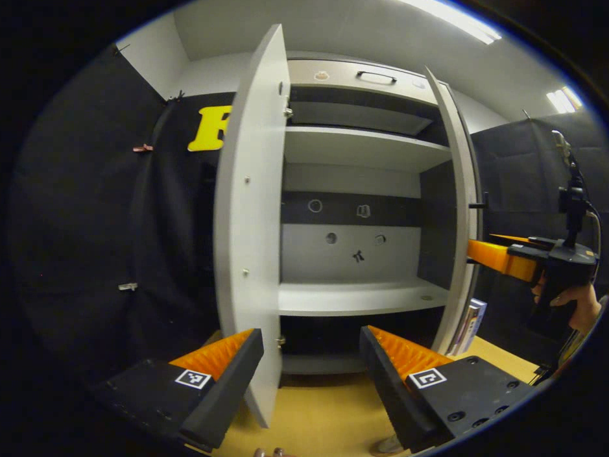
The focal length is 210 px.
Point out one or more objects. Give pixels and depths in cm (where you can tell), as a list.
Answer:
- wooden tabletop [320, 411]
- cabinet [352, 190]: 68.4 cm

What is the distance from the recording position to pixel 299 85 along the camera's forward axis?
0.426 meters

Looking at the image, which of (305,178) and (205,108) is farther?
(205,108)

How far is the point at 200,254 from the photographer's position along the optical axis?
0.795 meters

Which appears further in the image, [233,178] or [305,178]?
[305,178]

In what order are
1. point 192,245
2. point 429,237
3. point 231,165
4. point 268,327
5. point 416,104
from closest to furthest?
point 231,165
point 268,327
point 416,104
point 429,237
point 192,245

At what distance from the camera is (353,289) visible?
0.562 m

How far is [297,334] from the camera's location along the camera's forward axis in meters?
0.598

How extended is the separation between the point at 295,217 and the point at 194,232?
0.450 m

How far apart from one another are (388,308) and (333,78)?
67.9 cm

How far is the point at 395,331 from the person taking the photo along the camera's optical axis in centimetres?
60.0

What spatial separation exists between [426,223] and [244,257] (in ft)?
2.159

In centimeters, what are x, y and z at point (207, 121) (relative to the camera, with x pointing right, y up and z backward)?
(-46.5, 58.4, -79.0)

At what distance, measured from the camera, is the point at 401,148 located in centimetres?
47.6

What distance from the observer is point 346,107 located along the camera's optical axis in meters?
0.532

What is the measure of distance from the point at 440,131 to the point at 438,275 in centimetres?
52.9

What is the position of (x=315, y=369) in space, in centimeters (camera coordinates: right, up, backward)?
(2.4, -40.2, -40.8)

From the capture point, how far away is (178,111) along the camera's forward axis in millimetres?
747
